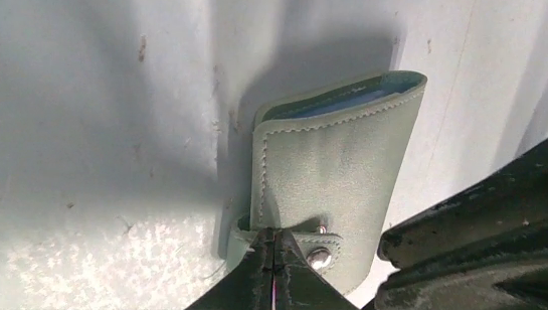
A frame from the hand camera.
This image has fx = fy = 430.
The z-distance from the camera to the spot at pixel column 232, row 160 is 13.8 cm.
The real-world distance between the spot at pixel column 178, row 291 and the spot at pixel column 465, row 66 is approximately 17.1 cm.
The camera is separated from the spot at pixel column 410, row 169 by 23.2 cm.
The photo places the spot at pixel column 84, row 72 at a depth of 9.5 cm.
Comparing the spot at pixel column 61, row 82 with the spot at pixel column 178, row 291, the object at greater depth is the spot at pixel column 178, row 291.
